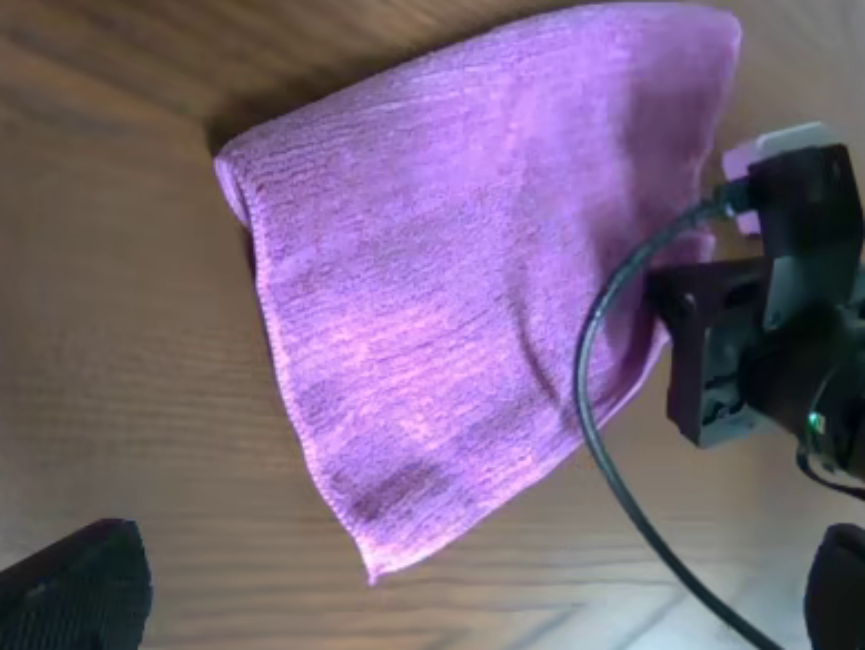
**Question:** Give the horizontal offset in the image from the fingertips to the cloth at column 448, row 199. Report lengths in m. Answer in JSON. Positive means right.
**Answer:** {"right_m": -0.010}

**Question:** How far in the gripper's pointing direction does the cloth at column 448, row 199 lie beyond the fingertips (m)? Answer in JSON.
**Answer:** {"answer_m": 0.230}

